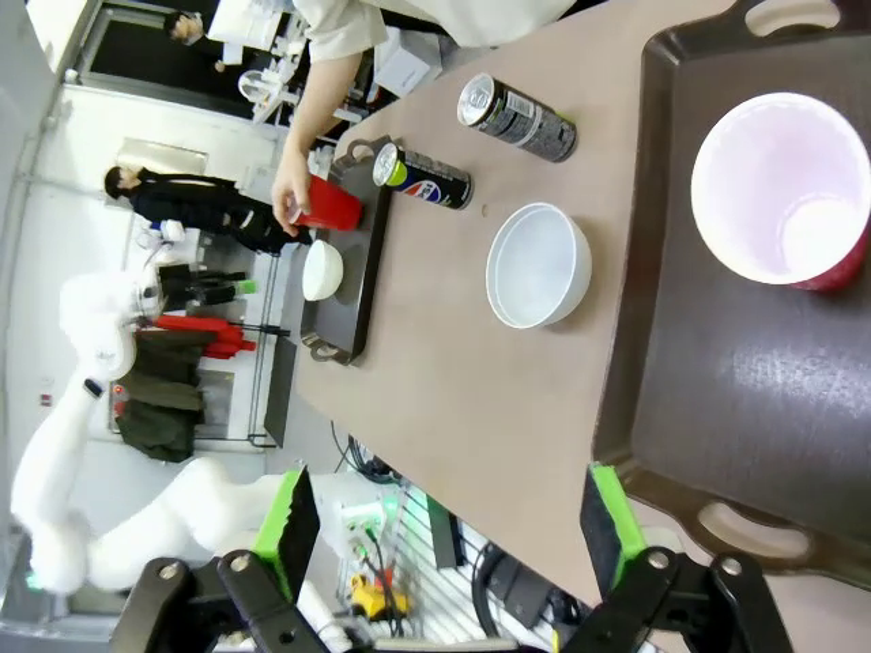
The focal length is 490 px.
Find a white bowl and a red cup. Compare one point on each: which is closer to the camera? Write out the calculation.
White bowl: pixel (539, 261), depth: about 47.0 cm
Red cup: pixel (336, 210), depth: about 78.2 cm
Comparison: 47.0 < 78.2
Closer to the camera: white bowl
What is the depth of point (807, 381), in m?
0.254
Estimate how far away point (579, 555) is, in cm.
39.3
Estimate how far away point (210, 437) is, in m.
3.472
